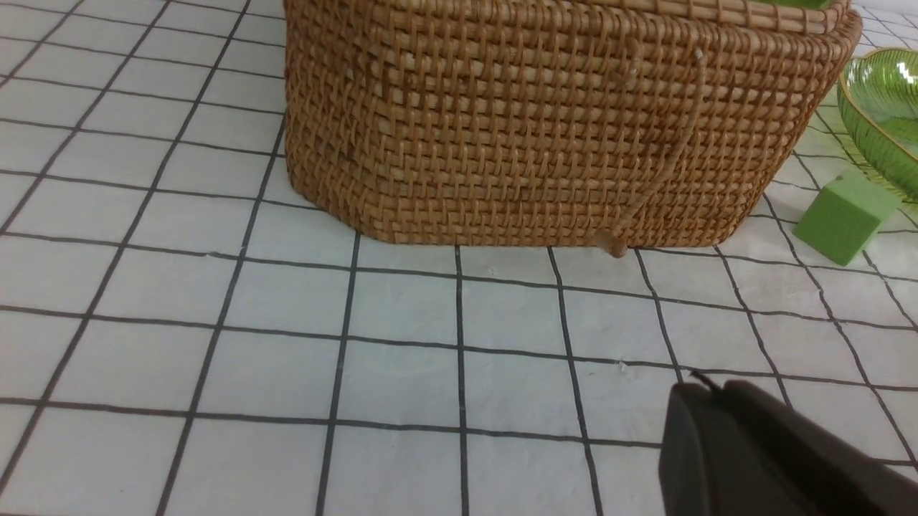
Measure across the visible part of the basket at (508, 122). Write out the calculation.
Actual size ~ 24.7 cm
Opposite edges: (286, 127), (805, 127)
Apparent size = 805 - 286 = 519 px
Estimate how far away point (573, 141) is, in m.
0.288
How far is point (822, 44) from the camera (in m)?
0.282
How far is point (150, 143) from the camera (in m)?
0.347
